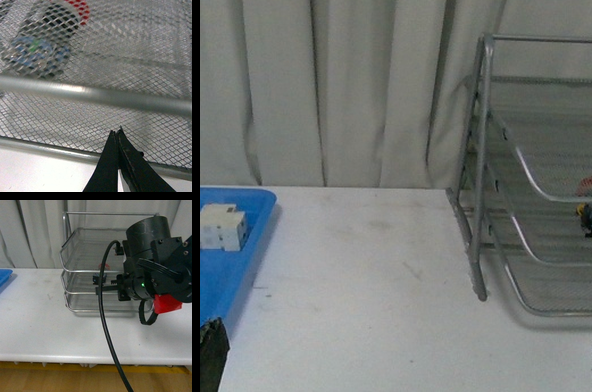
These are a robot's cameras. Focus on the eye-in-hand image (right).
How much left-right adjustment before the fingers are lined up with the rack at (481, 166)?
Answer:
right by 11.9 cm
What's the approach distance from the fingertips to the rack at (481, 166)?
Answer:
about 37.6 cm
